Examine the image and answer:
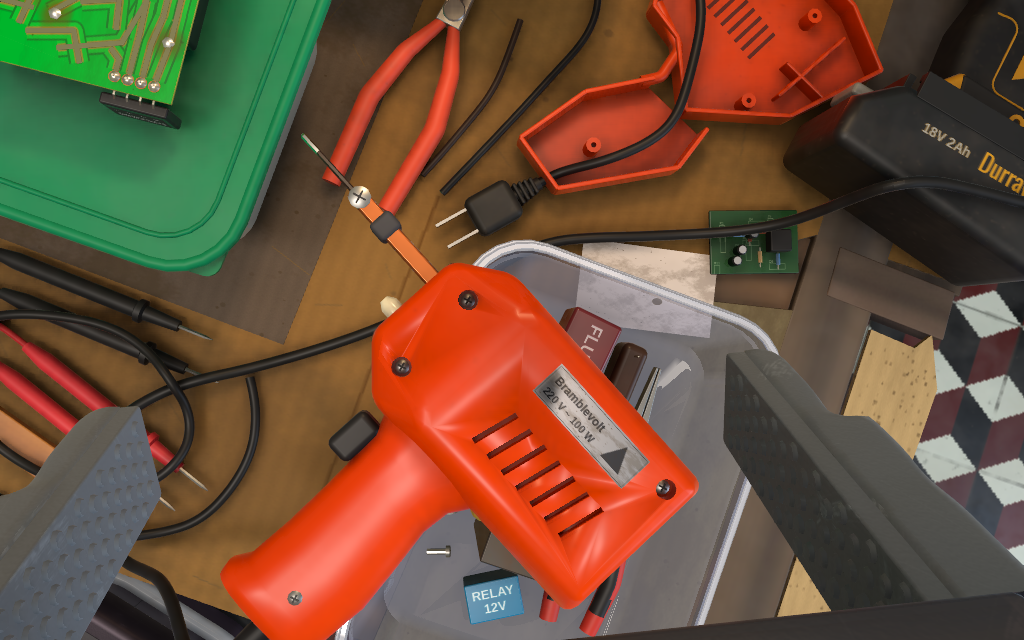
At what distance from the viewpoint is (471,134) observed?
446 millimetres

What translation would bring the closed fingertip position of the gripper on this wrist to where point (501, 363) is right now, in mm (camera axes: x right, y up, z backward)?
(10, 4, -147)

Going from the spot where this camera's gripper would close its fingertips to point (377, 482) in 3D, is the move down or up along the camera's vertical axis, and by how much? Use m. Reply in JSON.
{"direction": "down", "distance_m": 0.042}

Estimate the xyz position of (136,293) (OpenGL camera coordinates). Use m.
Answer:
(-0.194, 0.014, -0.430)

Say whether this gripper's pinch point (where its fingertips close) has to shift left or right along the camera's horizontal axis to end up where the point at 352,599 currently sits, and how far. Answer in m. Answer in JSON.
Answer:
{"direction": "left", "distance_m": 0.048}

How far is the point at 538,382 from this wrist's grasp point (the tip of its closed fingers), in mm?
150

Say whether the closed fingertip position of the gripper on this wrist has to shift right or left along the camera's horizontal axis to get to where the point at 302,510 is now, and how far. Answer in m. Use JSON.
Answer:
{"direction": "left", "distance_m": 0.068}

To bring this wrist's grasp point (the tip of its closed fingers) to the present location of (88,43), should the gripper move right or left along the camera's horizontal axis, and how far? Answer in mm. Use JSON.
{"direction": "left", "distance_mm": 146}

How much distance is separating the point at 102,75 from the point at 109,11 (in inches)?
0.96

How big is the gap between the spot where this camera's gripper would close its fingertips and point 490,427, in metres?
0.153

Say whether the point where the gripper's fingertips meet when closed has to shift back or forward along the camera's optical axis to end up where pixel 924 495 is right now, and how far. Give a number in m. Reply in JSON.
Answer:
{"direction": "back", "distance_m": 0.050}

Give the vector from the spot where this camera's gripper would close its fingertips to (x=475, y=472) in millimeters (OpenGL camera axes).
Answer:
(0, -36, -146)

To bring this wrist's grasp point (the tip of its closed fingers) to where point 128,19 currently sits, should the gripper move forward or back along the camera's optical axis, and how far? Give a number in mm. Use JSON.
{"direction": "forward", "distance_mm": 153}

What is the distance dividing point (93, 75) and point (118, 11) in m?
0.026

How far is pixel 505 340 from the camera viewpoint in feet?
1.016

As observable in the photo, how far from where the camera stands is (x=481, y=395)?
0.308 meters

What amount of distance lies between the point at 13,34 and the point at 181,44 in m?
0.061

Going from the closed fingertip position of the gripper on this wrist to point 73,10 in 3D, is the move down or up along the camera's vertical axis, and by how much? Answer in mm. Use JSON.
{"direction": "up", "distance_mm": 137}

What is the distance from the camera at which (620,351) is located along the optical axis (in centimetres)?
42.4

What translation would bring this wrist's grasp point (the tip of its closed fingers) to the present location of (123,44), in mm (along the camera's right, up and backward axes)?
(-133, 124, -153)
